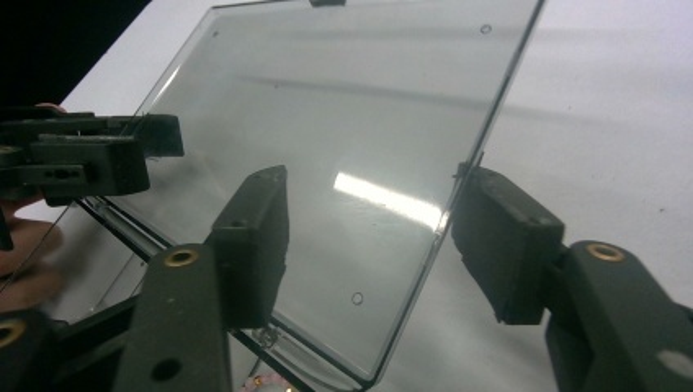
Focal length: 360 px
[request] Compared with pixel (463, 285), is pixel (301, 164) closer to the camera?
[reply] nope
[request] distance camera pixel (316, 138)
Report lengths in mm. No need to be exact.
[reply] 188 mm
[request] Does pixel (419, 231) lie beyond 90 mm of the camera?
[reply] yep
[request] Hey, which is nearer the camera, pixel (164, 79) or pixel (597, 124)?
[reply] pixel (597, 124)
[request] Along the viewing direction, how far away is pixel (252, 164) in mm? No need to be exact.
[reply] 199 mm
